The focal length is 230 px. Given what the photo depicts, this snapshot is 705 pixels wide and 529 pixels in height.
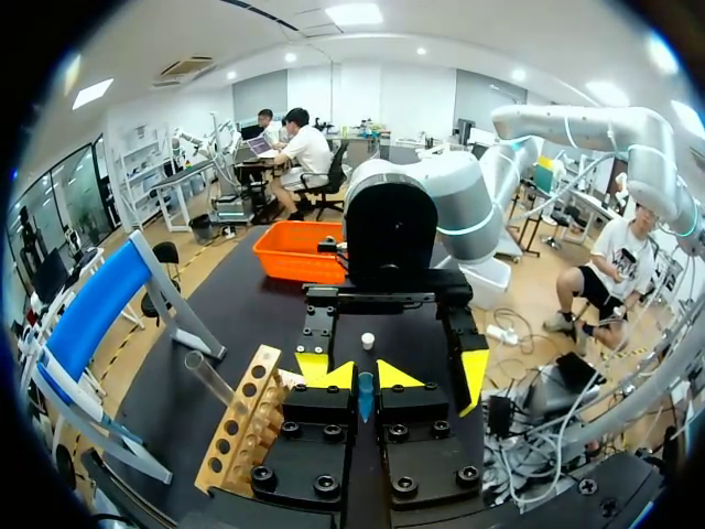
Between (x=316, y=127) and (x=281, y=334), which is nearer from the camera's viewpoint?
(x=281, y=334)

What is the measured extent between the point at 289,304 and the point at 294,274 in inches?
3.24

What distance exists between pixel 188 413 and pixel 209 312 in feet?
0.830

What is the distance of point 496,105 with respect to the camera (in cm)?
345.5

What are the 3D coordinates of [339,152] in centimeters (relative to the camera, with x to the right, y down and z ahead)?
(-23.9, -121.7, 207.5)

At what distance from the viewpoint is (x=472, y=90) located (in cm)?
339.7

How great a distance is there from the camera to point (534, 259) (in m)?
2.106

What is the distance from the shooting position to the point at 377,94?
377.0cm

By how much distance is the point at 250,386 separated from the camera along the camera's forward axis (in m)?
0.268

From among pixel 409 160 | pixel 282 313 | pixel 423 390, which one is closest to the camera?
pixel 423 390

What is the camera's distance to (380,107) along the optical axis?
399.3cm

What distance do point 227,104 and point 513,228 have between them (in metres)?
6.866

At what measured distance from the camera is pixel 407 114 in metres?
4.010

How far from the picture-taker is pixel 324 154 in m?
2.003

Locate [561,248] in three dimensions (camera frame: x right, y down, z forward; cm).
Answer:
(272.8, -38.0, 237.2)

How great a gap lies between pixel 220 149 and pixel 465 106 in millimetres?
4674

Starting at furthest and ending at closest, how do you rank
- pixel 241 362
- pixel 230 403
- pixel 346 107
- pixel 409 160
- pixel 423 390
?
1. pixel 346 107
2. pixel 409 160
3. pixel 241 362
4. pixel 230 403
5. pixel 423 390

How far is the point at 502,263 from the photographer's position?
1464 mm

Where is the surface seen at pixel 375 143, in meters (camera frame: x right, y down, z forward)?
(0.180, -2.155, 3.384)

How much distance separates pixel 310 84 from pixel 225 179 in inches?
136.82

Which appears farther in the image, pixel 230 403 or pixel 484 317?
pixel 484 317

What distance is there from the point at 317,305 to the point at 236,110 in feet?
22.142

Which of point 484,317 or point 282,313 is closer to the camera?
point 282,313
